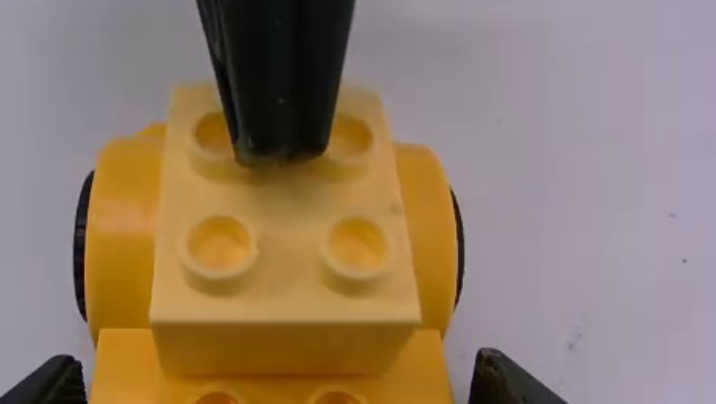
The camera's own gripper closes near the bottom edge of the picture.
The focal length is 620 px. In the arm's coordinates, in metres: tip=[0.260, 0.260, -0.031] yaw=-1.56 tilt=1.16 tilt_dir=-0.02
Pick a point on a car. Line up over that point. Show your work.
Car: at (125, 234)
Where the gripper would land: (275, 389)
Gap right in the image ≈ -0.023 m
Gap up in the image ≈ 0.015 m
Image right, in the arm's axes = (cos(yaw), sin(yaw)) = (cos(-1.56), sin(-1.56)) = (0.011, -1.000)
Image up, in the arm's axes = (-sin(yaw), cos(yaw)) = (1.000, 0.011)
Move = gap right × image right + gap up × image up = -0.023 × (0.011, -1.000) + 0.015 × (1.000, 0.011) = (0.015, 0.023) m
Target = tip + move = (0.260, 0.260) + (0.015, 0.023) = (0.275, 0.283) m
Distance to move = √(0.015² + 0.023²) = 0.027 m
Already lined up (within 0.02 m)? 0.027 ≥ 0.02, so no
